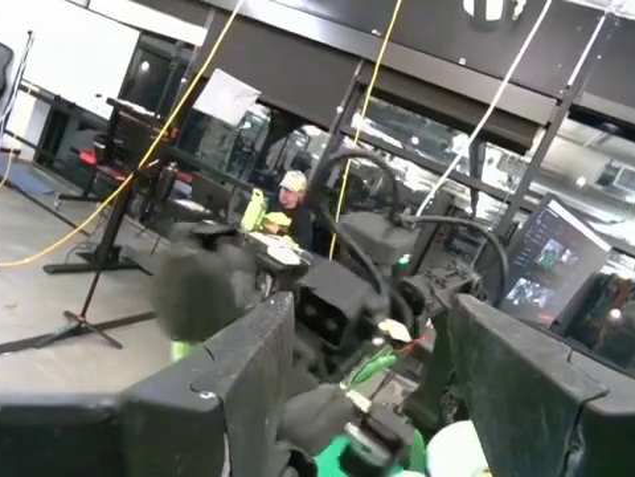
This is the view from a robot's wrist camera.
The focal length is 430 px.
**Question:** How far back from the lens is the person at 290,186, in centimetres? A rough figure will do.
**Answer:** approximately 328 centimetres

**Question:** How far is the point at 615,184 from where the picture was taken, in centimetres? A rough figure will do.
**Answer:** approximately 314 centimetres

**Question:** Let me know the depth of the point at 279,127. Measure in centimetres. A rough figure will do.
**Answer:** approximately 369 centimetres

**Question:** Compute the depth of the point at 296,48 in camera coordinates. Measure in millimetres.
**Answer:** approximately 3568 millimetres

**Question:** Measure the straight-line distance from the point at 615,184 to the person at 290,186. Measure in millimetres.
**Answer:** approximately 2470 millimetres

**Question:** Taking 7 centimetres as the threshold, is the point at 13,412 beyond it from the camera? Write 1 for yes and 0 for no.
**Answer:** 0

